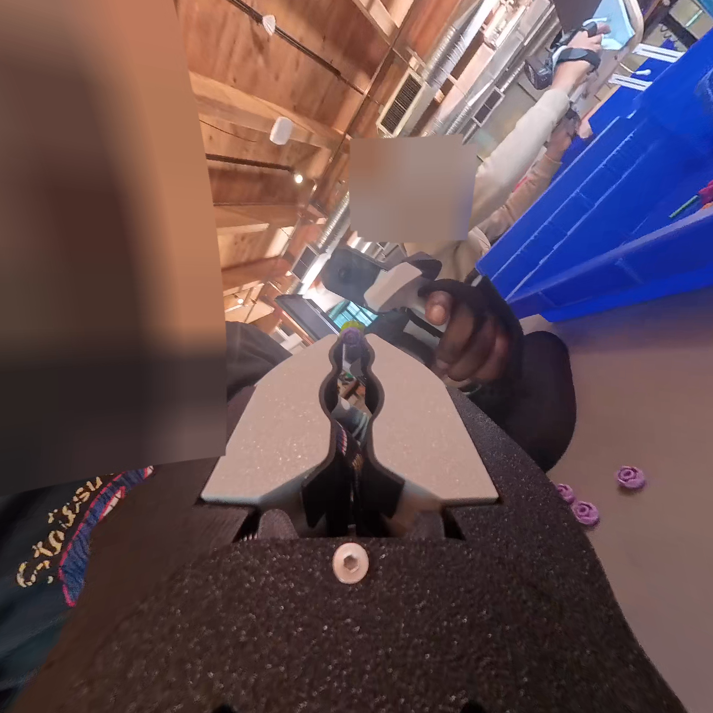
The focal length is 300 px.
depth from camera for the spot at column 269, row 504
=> 6.3 cm
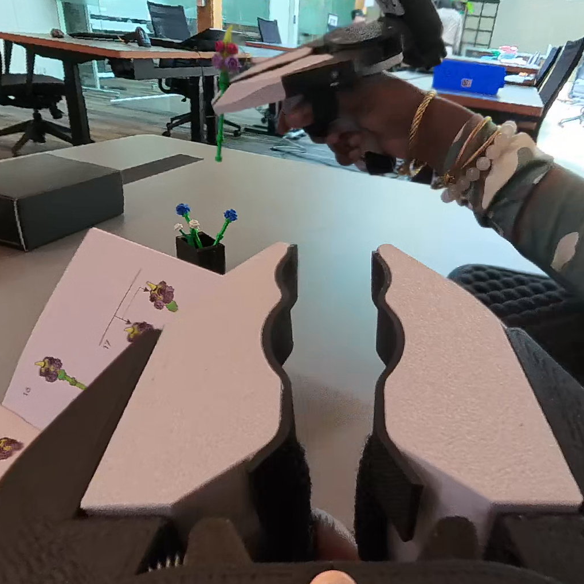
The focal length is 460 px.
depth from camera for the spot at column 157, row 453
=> 7.2 cm
